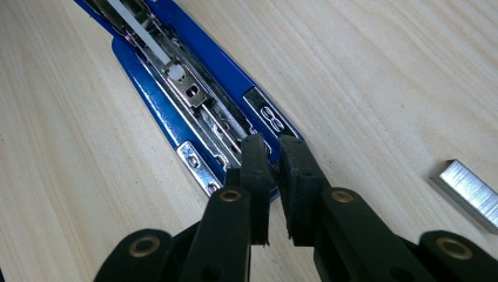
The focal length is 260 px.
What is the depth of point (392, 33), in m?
0.142
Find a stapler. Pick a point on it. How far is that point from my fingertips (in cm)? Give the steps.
Where the fingertips would meet: pixel (268, 155), depth ≈ 11.2 cm
Stapler: pixel (208, 103), depth ≈ 13.5 cm
Forward = object depth - fingertip depth = 13.5 - 11.2 = 2.3 cm
Right of the fingertips ≈ -3.0 cm
Down from the fingertips ≈ -2.6 cm
Straight-line distance = √(forward² + right² + down²) = √(2.3² + (-3.0)² + (-2.6)²) = 4.6 cm
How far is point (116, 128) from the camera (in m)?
0.154
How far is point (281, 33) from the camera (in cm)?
15.1
